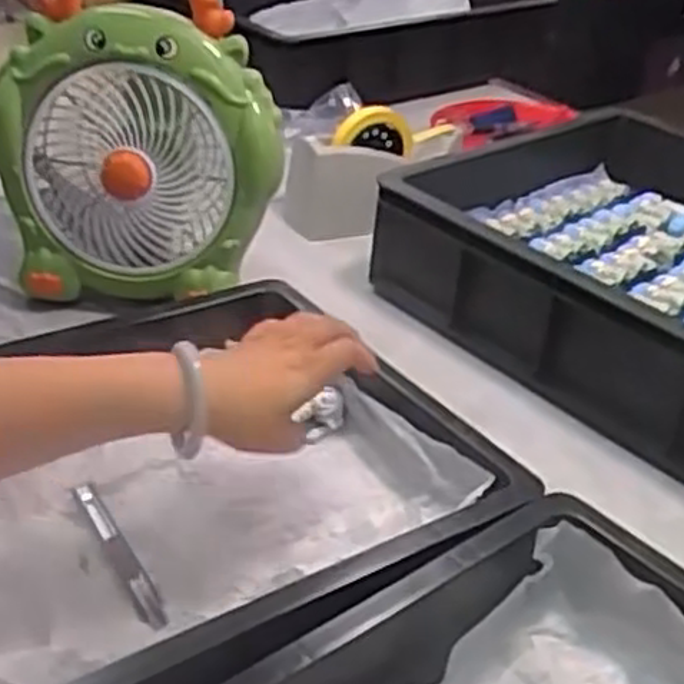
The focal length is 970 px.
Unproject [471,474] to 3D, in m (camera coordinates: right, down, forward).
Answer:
(0.085, 0.087, 0.633)

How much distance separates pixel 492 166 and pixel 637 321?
0.313m

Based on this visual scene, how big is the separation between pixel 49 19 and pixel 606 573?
23.38 inches

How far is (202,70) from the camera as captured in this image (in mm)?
782

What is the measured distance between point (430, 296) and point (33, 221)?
36.4 cm

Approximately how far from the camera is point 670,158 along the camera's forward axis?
43.32 inches

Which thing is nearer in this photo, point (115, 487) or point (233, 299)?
point (115, 487)

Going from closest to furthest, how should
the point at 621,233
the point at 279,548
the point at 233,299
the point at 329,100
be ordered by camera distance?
the point at 279,548 → the point at 233,299 → the point at 621,233 → the point at 329,100

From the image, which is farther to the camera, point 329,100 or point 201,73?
point 329,100

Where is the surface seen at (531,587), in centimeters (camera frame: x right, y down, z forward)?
(11.5, 14.9, 58.5)

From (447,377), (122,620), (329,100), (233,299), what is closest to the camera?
(122,620)

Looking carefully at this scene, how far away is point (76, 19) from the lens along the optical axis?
0.760m

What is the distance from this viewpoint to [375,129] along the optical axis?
104.3cm

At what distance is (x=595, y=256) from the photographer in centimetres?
96.1

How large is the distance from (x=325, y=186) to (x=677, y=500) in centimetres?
50.6

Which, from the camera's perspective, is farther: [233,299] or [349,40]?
[349,40]

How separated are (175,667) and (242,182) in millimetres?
478

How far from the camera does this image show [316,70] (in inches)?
50.11

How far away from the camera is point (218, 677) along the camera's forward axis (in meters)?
0.443

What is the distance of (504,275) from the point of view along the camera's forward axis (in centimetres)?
83.0

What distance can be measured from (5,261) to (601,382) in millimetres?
564

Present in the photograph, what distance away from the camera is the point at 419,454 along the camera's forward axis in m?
0.655

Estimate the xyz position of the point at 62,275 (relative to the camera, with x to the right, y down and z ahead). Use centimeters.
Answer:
(-24.6, -5.8, 84.5)
